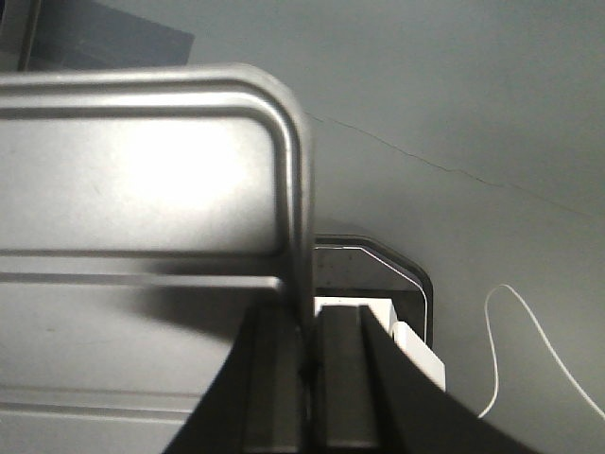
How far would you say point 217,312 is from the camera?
0.412ft

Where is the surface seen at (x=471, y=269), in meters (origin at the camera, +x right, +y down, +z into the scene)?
(0.345, 0.114, 0.941)

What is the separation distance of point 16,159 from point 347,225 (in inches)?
38.62

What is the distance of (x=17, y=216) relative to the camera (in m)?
0.12

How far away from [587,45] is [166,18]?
0.97 m

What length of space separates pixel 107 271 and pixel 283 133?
0.06 m

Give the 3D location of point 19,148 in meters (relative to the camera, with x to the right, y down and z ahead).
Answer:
(-0.072, -0.016, 0.120)

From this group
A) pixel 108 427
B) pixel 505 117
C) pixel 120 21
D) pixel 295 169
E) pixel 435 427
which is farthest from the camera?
pixel 120 21

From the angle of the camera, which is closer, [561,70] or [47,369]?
[47,369]

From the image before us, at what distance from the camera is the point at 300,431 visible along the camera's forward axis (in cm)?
7.4

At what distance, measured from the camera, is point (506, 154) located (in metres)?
0.89

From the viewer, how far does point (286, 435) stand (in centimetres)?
7.3

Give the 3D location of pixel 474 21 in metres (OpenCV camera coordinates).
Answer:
(0.333, -0.368, 0.895)

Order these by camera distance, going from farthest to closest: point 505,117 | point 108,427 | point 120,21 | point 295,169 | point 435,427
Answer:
point 120,21
point 505,117
point 108,427
point 295,169
point 435,427

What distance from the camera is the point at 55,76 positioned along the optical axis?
10.9 cm

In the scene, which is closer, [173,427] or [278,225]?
[278,225]

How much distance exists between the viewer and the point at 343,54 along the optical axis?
0.92m

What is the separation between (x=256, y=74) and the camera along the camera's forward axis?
0.349 feet

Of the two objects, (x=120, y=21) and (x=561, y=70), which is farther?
(x=120, y=21)

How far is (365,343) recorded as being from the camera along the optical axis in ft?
0.31

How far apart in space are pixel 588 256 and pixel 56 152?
1054mm

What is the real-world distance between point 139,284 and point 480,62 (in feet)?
2.95

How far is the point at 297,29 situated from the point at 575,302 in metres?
0.79
